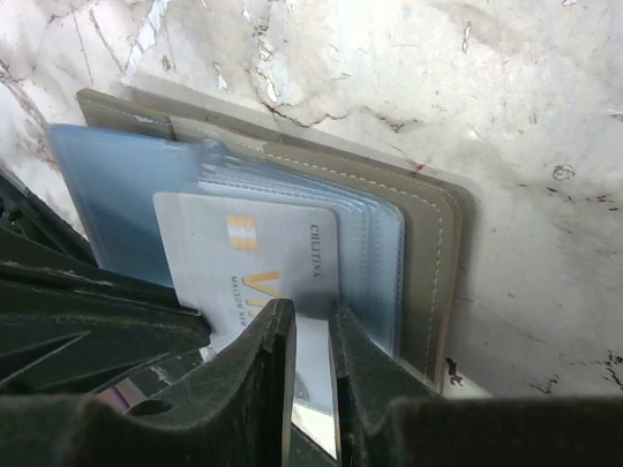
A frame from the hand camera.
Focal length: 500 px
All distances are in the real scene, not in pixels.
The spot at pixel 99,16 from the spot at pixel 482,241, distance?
roughly 169 mm
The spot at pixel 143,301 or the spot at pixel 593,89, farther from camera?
the spot at pixel 143,301
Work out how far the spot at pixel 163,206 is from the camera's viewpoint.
roughly 159 mm
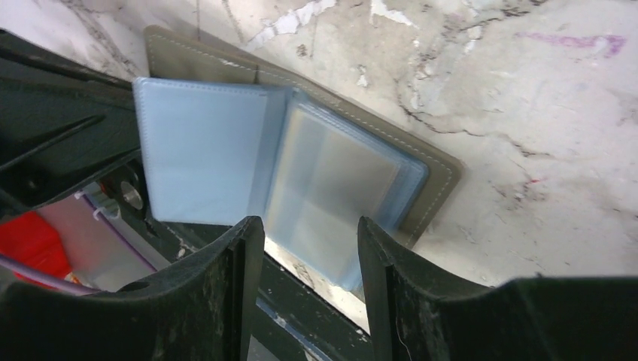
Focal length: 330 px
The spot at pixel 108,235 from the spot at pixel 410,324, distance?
roughly 465 mm
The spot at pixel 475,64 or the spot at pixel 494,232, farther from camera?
the spot at pixel 494,232
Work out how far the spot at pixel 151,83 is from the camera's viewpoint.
roughly 133 mm
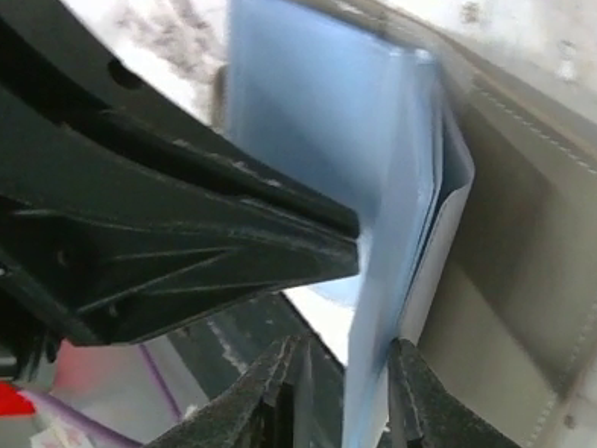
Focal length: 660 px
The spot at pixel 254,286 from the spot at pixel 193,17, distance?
roughly 138 mm
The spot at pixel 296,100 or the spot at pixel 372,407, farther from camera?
the spot at pixel 296,100
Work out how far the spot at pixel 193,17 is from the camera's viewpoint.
roughly 284 mm
